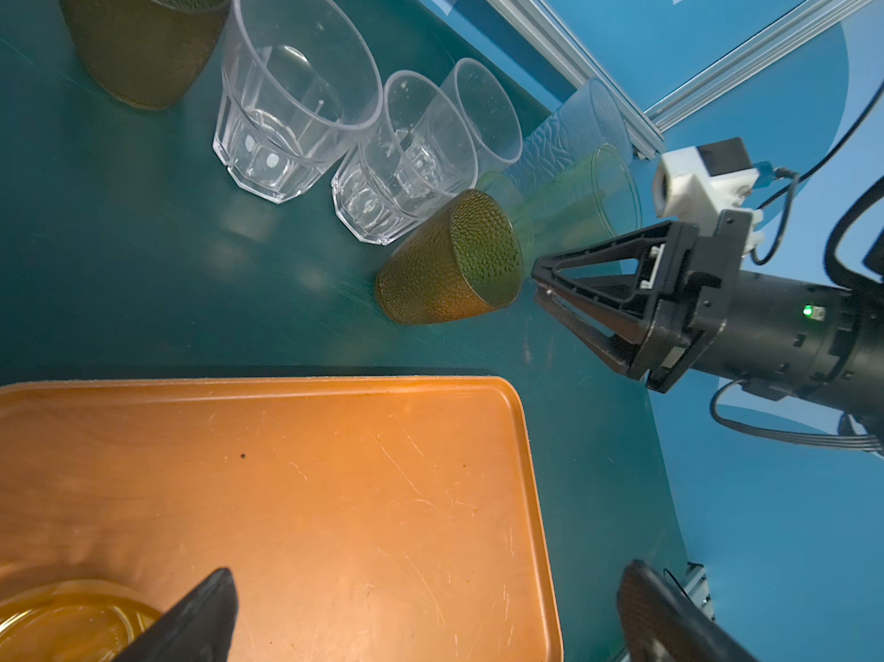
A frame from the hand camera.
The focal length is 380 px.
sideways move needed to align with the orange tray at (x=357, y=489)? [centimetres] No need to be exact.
4 centimetres left
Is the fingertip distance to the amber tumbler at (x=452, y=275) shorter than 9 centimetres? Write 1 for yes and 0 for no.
0
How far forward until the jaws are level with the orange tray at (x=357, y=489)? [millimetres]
133 millimetres
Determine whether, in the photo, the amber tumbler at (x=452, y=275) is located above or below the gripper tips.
above
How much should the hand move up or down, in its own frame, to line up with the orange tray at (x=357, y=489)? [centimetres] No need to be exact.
10 centimetres down
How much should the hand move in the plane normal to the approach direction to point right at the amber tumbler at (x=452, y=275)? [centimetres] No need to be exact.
2 centimetres right, 3 centimetres up
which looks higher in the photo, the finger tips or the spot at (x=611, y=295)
the spot at (x=611, y=295)
